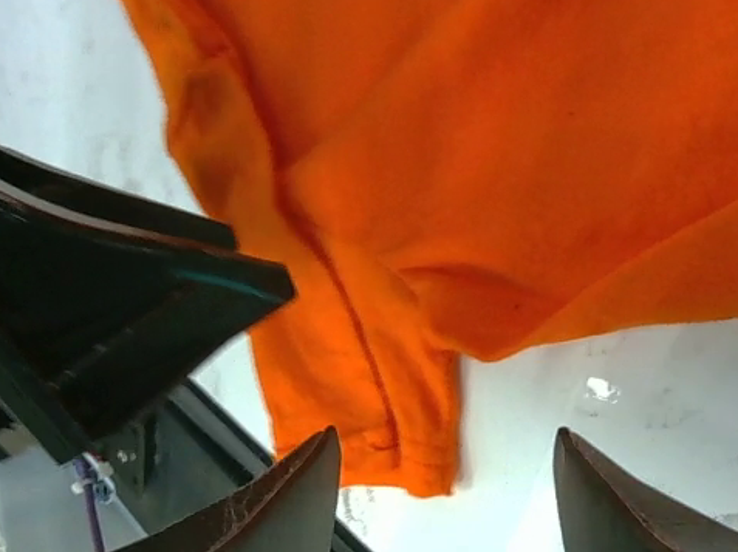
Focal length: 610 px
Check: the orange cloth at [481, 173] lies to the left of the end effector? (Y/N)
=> N
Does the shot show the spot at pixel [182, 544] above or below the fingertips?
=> below
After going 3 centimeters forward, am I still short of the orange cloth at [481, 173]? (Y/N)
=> Y
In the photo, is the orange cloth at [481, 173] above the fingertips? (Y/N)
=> Y
